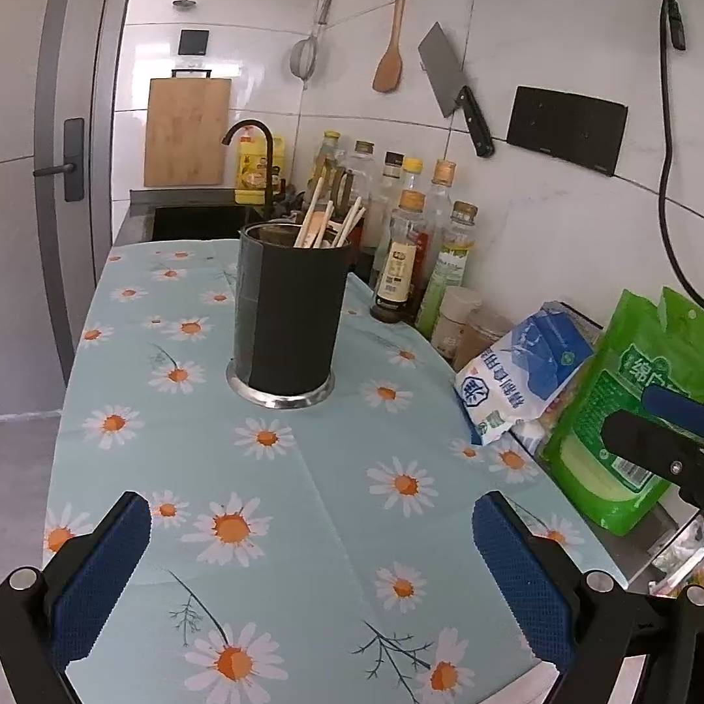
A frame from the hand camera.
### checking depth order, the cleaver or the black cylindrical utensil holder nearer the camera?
The black cylindrical utensil holder

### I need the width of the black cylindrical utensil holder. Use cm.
Roughly 9.9 centimeters

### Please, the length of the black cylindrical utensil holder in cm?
Roughly 19.3 centimeters

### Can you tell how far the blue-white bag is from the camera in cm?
Roughly 41.1 centimeters

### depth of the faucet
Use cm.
Roughly 105.3 centimeters

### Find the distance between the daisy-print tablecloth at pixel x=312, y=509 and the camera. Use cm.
Roughly 31.3 centimeters

